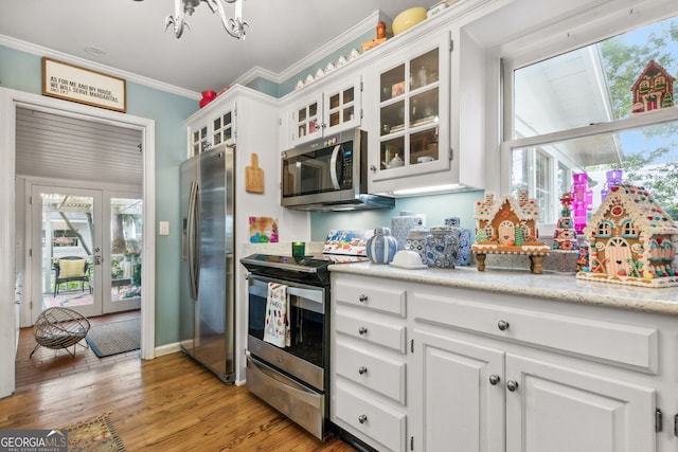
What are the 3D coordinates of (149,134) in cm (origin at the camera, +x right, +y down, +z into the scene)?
(-176, -85, 296)

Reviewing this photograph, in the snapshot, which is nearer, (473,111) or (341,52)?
(473,111)

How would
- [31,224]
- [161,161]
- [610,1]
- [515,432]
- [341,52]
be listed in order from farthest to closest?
1. [31,224]
2. [161,161]
3. [341,52]
4. [610,1]
5. [515,432]

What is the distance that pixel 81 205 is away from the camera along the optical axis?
462 cm

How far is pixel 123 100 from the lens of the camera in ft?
9.31

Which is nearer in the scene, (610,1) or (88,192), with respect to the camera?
(610,1)

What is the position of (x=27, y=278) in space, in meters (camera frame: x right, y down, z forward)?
(-4.12, 0.70, 4.20)

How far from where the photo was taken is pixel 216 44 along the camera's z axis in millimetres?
2430

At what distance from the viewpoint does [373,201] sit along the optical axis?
2.06 metres

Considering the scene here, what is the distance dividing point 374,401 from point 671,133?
1736mm

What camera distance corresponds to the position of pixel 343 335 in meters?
1.66

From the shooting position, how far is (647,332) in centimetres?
84

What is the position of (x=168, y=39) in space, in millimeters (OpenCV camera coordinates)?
(-1262, -1384, 2357)

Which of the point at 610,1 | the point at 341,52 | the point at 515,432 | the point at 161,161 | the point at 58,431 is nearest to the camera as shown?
the point at 515,432

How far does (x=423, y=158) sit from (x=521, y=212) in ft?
1.82

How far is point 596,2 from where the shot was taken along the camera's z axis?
1.45 meters

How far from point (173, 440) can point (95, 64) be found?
9.73ft

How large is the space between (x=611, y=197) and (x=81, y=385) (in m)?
3.47

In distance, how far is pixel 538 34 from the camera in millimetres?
1642

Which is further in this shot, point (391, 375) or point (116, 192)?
point (116, 192)

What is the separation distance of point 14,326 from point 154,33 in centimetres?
237

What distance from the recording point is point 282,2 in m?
1.99

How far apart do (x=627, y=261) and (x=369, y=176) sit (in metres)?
1.27
